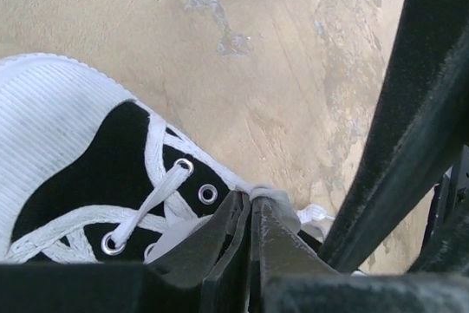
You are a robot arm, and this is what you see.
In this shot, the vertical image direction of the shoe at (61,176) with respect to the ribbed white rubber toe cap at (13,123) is down.
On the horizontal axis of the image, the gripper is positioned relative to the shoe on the right.
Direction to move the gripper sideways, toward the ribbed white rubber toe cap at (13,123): left.
